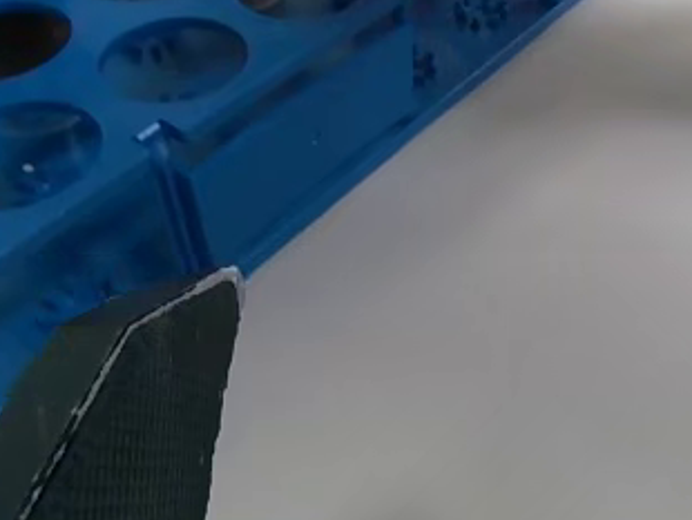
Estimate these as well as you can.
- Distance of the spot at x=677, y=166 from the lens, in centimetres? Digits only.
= 21.4
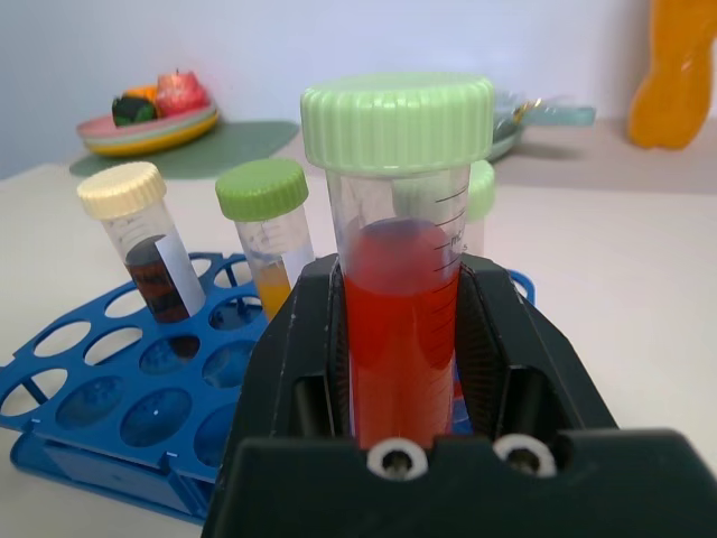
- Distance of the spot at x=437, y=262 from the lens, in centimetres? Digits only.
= 8.0
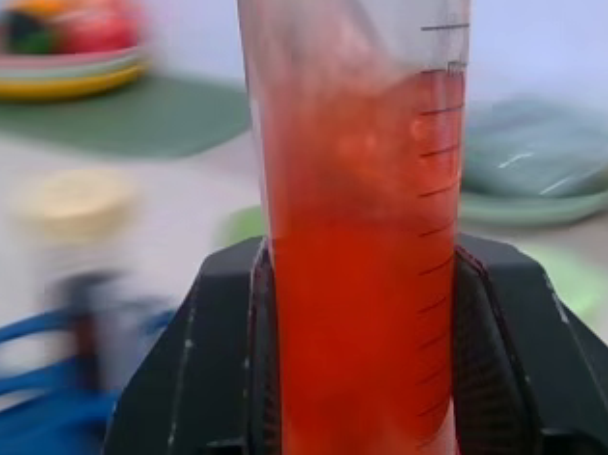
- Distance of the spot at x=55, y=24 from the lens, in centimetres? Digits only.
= 71.9
